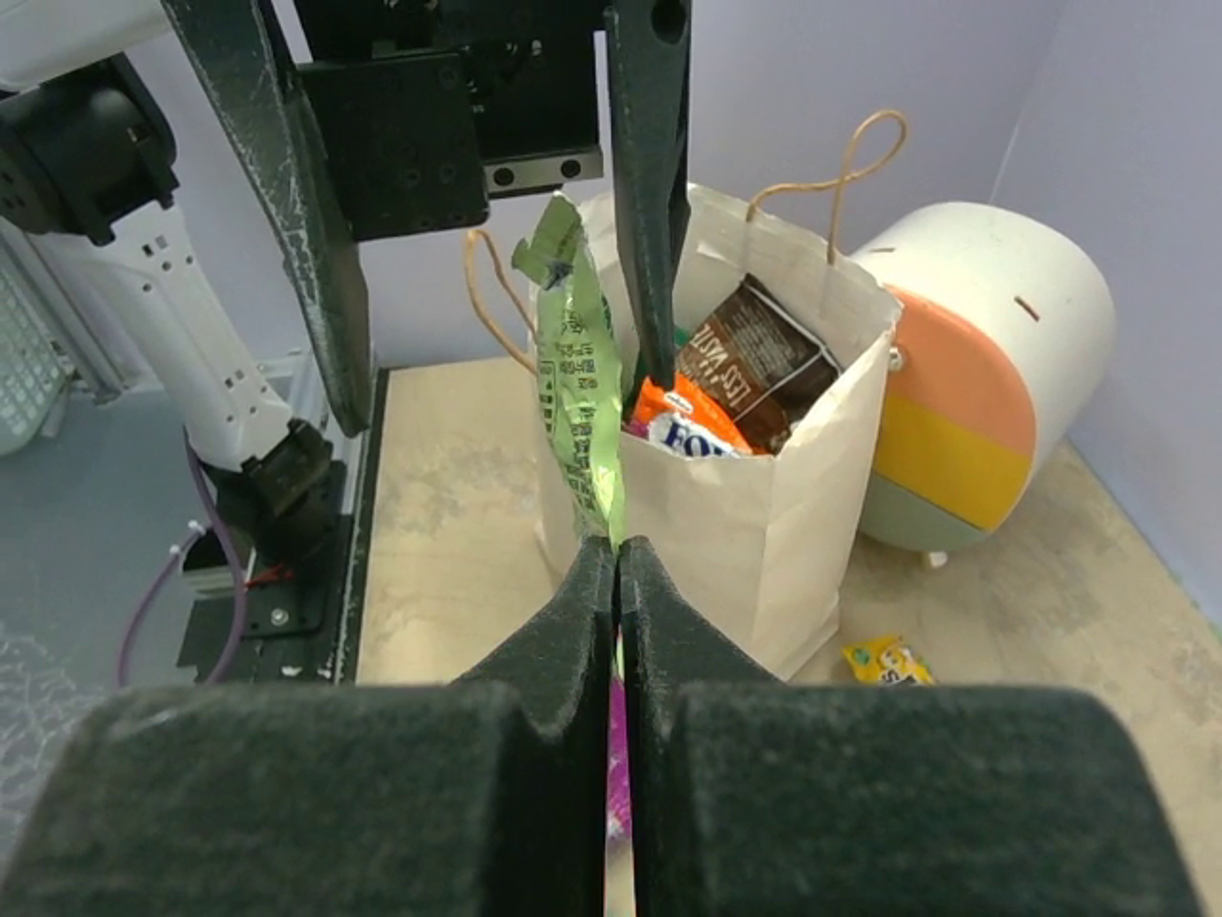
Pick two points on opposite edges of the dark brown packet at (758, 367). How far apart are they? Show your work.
Real size ~ 7.8 cm
Edges: (720, 405), (799, 327)
Size in pixels = sqrt((799 - 720)**2 + (405 - 327)**2) = 111 px
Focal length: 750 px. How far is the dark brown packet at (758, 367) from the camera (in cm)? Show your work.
Distance from the camera = focal length * real size / size in pixels = 750 * 7.8 / 111 = 52.7 cm
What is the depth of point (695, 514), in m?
0.40
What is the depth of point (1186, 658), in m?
0.60
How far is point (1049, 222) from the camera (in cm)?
77.8
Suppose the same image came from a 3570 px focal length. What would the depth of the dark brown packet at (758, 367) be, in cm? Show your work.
Distance from the camera = focal length * real size / size in pixels = 3570 * 7.8 / 111 = 250.9 cm
